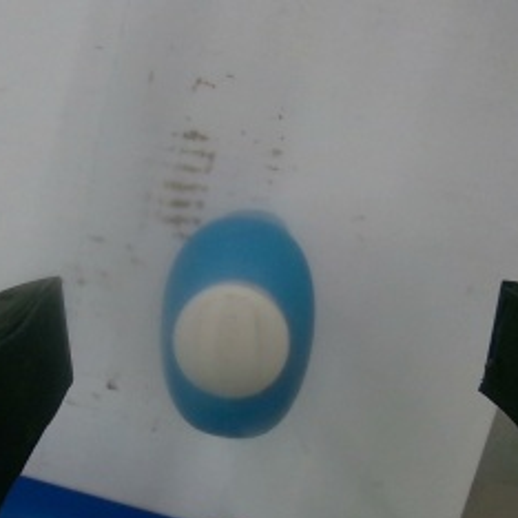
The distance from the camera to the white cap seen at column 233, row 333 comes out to 13 centimetres.
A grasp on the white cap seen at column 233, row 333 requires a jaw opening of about 3 centimetres.
